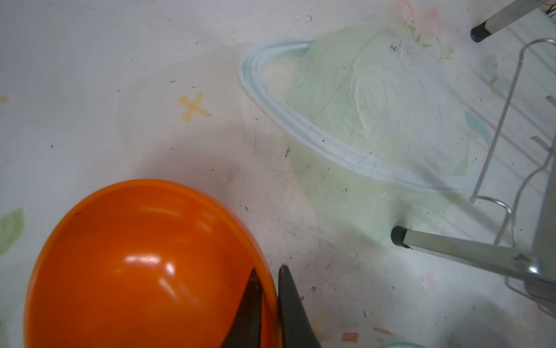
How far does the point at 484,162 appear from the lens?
20.5 cm

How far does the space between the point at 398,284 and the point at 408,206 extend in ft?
0.21

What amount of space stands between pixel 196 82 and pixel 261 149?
0.223ft

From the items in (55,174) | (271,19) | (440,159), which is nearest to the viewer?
(55,174)

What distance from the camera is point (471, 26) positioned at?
21.6cm

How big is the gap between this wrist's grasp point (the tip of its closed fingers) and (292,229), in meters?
0.07

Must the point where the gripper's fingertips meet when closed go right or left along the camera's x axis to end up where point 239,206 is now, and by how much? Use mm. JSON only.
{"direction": "left", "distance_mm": 23}

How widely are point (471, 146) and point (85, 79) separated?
1.129 feet

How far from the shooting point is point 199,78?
0.15 metres

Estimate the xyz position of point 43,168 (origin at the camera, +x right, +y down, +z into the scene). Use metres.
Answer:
(-0.146, 0.000, 0.125)

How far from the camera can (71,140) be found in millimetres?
129

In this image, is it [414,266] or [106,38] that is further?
[414,266]

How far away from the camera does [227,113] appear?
15.2cm

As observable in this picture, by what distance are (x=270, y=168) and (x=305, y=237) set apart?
5.9 cm

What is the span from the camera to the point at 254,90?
15.8 cm

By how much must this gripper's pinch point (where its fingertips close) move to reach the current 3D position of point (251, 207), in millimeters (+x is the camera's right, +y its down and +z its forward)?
(-14, -22, 56)

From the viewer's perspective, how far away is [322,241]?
16.0 cm

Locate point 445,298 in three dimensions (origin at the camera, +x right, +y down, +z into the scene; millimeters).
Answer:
(163, 113, 181)

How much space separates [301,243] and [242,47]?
0.509 ft

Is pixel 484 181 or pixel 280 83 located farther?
pixel 484 181

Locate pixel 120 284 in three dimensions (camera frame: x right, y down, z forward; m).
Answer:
(-0.088, 0.064, 0.113)

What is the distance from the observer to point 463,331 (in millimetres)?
183

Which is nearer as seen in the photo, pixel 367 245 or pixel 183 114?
pixel 183 114

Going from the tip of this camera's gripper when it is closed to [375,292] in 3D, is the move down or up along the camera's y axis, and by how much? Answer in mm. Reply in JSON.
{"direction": "down", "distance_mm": 49}

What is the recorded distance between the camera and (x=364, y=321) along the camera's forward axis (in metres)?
0.16

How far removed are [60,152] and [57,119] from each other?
0.02 m

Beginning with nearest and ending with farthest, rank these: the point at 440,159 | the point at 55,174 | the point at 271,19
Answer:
1. the point at 55,174
2. the point at 271,19
3. the point at 440,159
